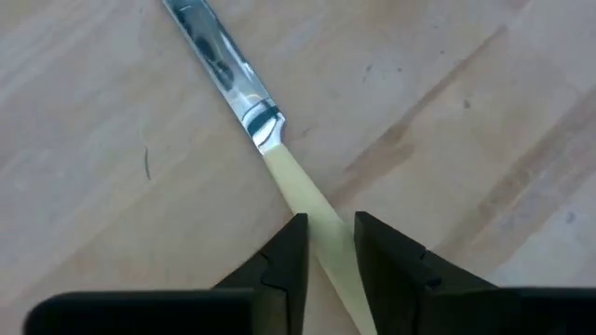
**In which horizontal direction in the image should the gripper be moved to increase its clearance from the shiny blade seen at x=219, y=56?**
right

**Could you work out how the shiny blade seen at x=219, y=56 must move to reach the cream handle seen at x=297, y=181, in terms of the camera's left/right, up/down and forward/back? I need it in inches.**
1.2 right; 1.9 down; 0.2 back

